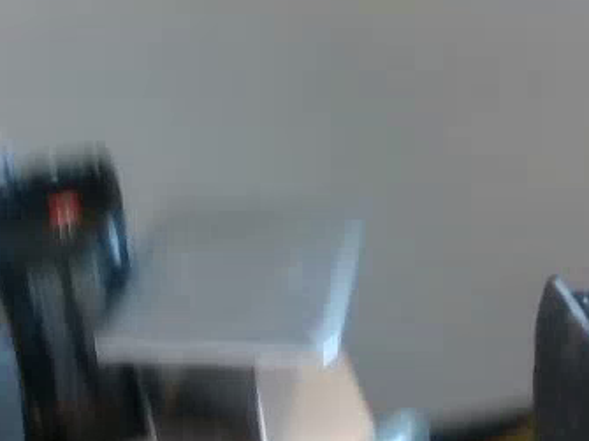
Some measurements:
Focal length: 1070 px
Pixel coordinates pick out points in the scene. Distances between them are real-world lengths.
Distance (the spot at (559, 9), the spot at (470, 355)): 460 mm
distance between the spot at (111, 136) and the spot at (292, 371): 430 mm
the spot at (166, 255) z distance from camera: 701 mm
the spot at (559, 9) range from camera: 1099 mm
the spot at (292, 371) depth from viewpoint: 729 mm
the spot at (111, 136) camera distance: 1070 mm
depth to the spot at (565, 9): 1100 mm
farther from camera (the spot at (340, 403) vs the spot at (470, 355)): the spot at (470, 355)
